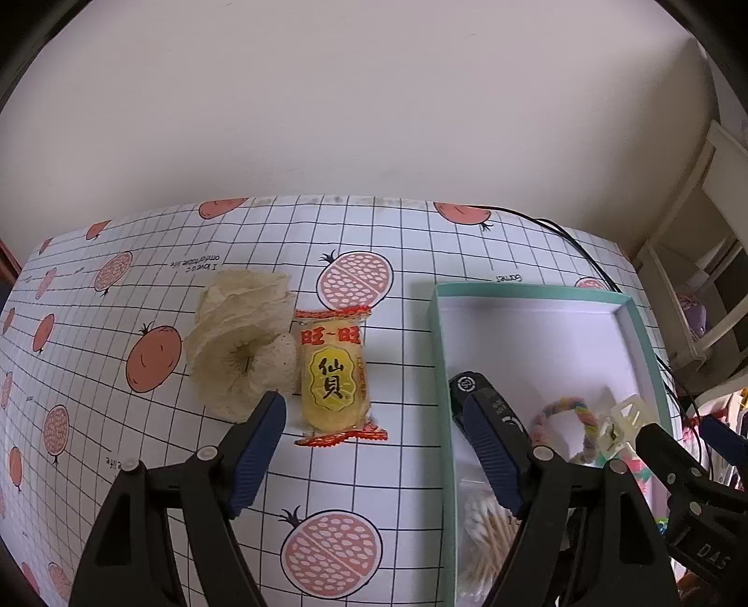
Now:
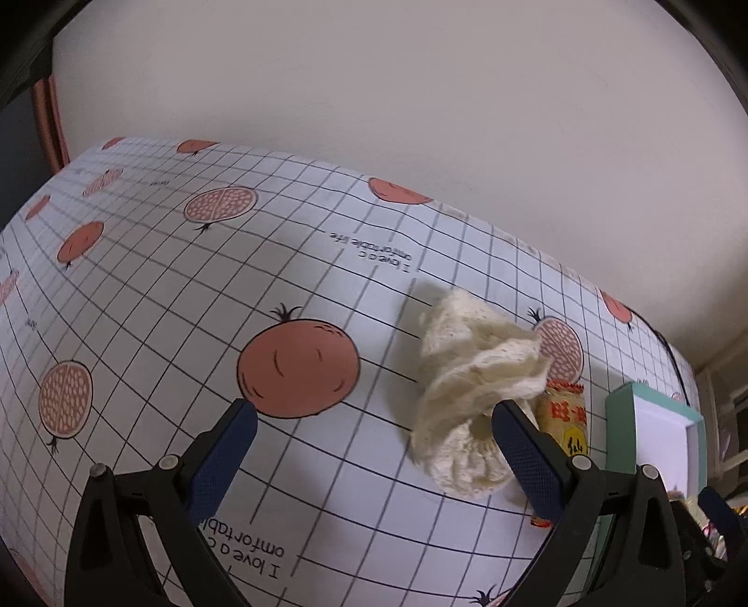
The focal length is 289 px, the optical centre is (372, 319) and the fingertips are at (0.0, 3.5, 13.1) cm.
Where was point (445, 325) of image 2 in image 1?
[207, 300]
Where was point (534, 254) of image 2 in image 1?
[340, 202]
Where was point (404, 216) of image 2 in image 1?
[219, 225]
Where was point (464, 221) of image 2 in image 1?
[271, 204]
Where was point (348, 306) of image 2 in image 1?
[176, 310]
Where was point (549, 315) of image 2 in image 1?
[346, 252]
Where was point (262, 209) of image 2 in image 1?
[134, 264]
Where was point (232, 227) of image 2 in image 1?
[119, 285]
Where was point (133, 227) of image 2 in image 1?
[69, 309]
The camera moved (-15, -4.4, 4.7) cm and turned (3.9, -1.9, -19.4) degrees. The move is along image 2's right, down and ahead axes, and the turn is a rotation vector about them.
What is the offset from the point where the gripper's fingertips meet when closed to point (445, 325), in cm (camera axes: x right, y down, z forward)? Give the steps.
Same point in image 1: (207, 300)
Lens distortion: too large to triangulate
Depth by eye ≈ 14.9 cm
Right of the camera = (x − centre x) × depth / focal length = (445 − 372) × 14.9 / 289 = 3.8 cm
Down from the camera = (y − centre y) × depth / focal length = (325 − 319) × 14.9 / 289 = 0.3 cm
From the fingertips = (right, down, depth) − fingertips = (3.8, 0.3, 14.9) − (0.0, 3.5, 13.1) = (3.8, -3.2, 1.8) cm
Between the fingers? no
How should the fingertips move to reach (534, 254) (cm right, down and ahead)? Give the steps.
Same point in image 1: (340, 202)
Lens distortion: too large to triangulate
Depth by eye ≈ 25.9 cm
Right of the camera ≈ 16.7 cm
Down from the camera ≈ -6.7 cm
From the fingertips = (right, down, depth) − fingertips = (16.7, -6.7, 25.9) − (0.0, 3.5, 13.1) = (16.7, -10.2, 12.8) cm
Between the fingers? no
